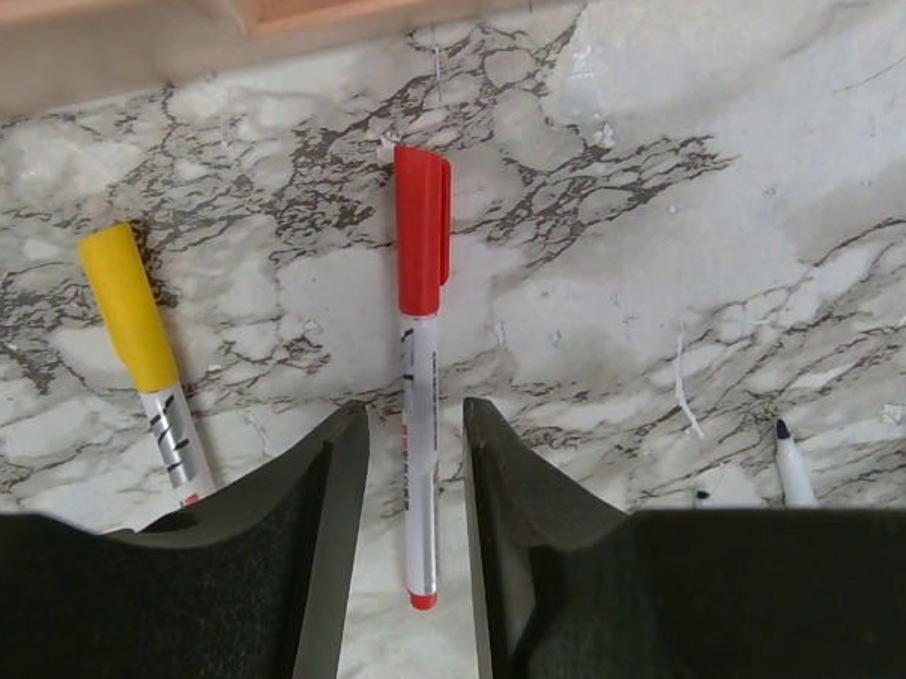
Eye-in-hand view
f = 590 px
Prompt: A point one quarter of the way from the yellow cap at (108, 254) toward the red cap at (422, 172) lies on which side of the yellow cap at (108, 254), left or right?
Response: Right

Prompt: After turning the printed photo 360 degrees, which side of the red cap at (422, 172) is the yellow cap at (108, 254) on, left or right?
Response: Left

